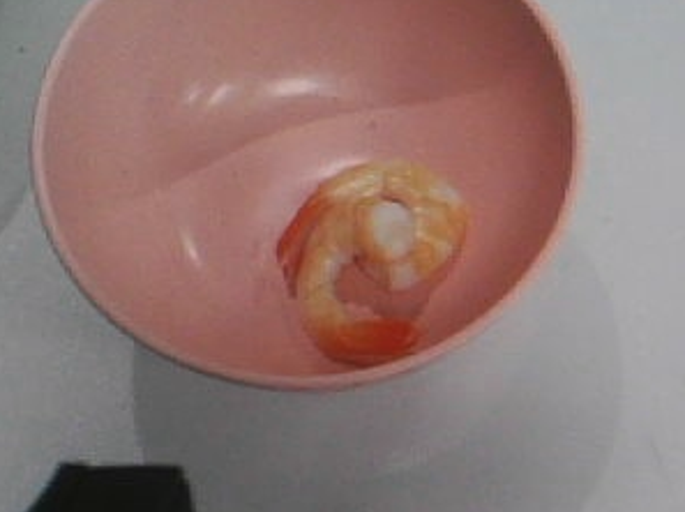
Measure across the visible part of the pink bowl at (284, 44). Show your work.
Real span ≈ 13.4 cm
Edges: (33, 146), (577, 146)
Span in the image = 577 - 33 = 544 px
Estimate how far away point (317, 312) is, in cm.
30.8
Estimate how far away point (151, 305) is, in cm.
28.8
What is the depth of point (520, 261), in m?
0.28
